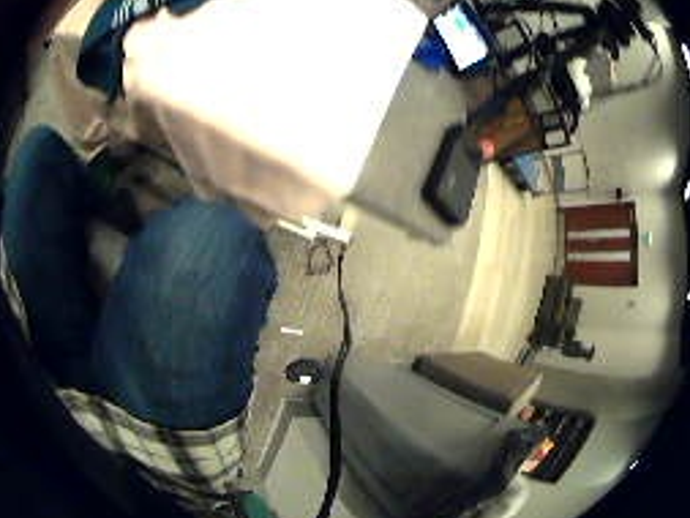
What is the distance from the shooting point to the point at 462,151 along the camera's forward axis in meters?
0.212

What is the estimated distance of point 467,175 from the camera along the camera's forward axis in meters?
0.219

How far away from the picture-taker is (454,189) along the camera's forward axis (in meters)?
0.209

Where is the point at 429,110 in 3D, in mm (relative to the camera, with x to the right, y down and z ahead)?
(114, -195, 215)

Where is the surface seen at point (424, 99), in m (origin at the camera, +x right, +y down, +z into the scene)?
(0.107, -0.210, 0.211)

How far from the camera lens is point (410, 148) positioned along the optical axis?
0.672 feet

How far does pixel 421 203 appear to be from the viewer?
21.5 centimetres

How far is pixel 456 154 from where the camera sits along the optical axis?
0.682 ft

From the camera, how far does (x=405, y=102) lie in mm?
197

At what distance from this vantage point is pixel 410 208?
0.210m

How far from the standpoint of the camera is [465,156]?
217 mm

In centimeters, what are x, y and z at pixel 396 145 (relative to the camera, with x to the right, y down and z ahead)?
(5.7, -12.2, 19.7)
